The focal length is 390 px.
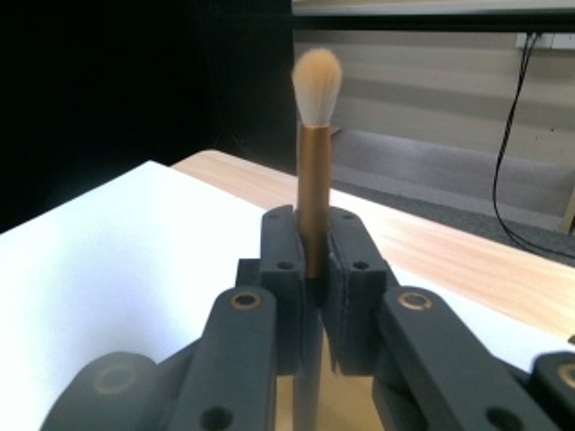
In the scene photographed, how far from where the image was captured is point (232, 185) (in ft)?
1.70

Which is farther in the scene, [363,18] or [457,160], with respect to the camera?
[457,160]

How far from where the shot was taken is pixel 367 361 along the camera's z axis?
82 millimetres

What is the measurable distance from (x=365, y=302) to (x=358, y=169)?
1773mm

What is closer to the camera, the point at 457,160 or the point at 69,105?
the point at 69,105

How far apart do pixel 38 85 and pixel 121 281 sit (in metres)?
0.79

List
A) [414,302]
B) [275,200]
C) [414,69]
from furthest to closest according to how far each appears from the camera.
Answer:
[414,69] > [275,200] > [414,302]

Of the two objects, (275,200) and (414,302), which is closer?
(414,302)

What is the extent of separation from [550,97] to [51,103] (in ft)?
4.39

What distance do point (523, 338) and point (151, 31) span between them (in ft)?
3.84

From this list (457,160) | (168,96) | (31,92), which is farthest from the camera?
(457,160)

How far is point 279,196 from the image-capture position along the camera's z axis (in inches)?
18.96

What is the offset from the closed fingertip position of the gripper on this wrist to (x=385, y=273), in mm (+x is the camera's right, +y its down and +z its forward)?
(14, 5, -37)

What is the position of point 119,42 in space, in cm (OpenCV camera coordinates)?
(-45.3, -46.7, 102.9)

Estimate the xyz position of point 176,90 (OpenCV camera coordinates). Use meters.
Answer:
(-0.350, -0.395, 1.219)

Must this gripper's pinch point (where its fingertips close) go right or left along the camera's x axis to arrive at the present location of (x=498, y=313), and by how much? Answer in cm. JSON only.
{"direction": "right", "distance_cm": 14.5}

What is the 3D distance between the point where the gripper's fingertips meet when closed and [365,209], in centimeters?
34.0

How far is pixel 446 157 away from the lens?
1.75 meters

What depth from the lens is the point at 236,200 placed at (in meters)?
0.45

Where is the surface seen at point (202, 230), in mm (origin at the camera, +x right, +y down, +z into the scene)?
(-90, 16, 407)

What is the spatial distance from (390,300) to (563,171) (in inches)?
68.41

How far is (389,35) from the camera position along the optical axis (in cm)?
131.6

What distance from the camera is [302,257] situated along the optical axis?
82 millimetres

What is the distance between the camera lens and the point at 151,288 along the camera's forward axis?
1.127 ft

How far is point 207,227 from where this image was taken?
41.2cm

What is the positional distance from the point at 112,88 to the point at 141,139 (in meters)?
0.17

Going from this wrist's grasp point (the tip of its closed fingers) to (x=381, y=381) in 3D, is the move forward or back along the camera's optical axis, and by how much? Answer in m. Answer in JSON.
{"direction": "back", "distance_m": 0.037}
